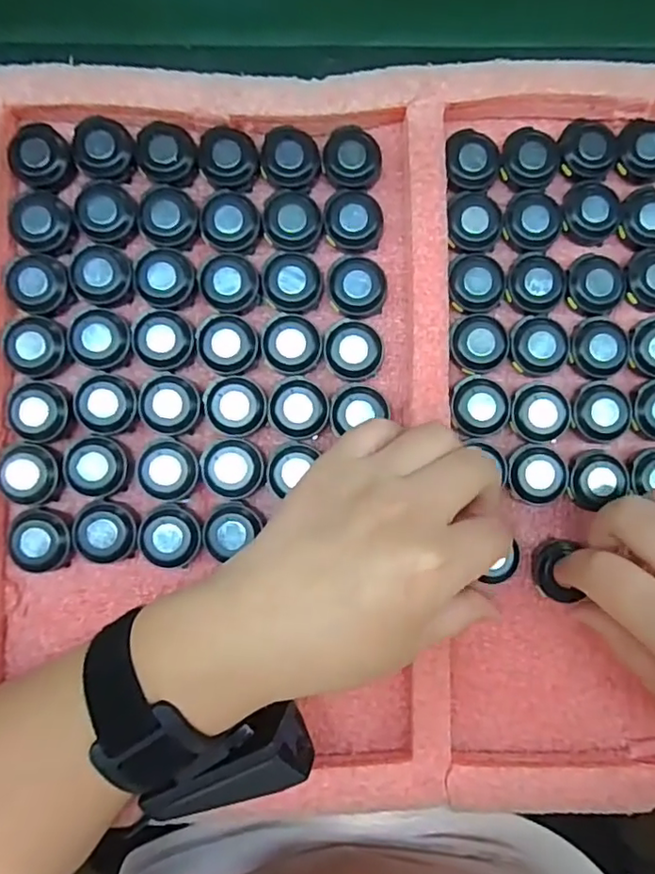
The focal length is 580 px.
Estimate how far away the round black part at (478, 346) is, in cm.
29.1
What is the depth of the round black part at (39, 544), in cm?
27.8
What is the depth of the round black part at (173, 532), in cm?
28.1
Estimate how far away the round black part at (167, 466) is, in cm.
28.0
